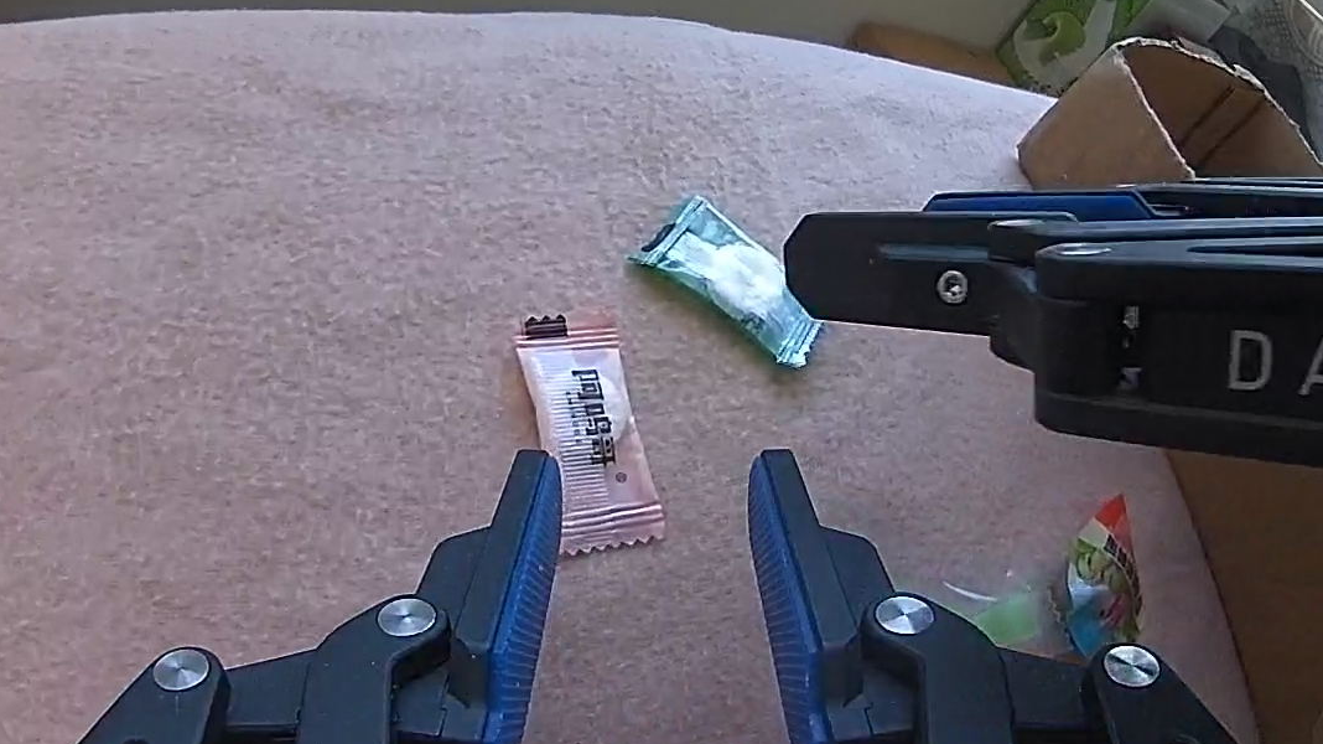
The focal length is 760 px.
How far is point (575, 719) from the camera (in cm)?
11.9
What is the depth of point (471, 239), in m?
0.167
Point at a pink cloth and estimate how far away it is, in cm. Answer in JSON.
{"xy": [82, 350], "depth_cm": 12.1}
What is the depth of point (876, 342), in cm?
18.8
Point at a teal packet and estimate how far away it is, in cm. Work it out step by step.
Location: (701, 249)
Endpoints: (664, 227), (818, 335)
Size in pixels = sqrt((818 - 664)^2 + (335 - 227)^2) = 188 px
Real size: about 4.5 cm
Depth = focal length * real size / size in pixels = 760 * 4.5 / 188 = 18.2 cm
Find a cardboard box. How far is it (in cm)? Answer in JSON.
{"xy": [1292, 512], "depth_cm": 15.5}
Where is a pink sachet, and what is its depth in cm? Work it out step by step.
Location: (570, 355)
Endpoints: (564, 315), (615, 545)
Size in pixels = sqrt((615 - 564)^2 + (545 - 315)^2) = 236 px
Real size: about 4.9 cm
Depth = focal length * real size / size in pixels = 760 * 4.9 / 236 = 15.8 cm
